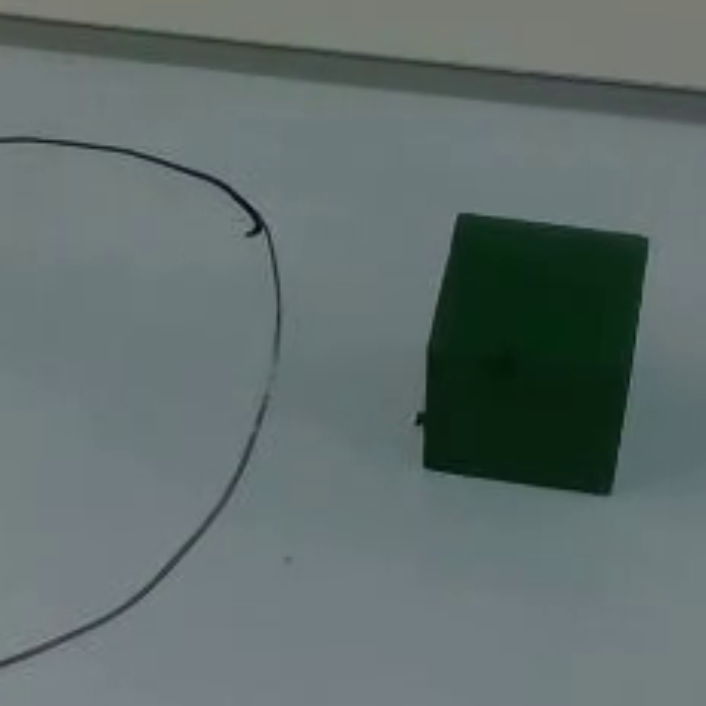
1. Give your best guess for how wide the green cube located at [531, 351] is. Use cm. Answer in JSON.
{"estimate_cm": 4.8}
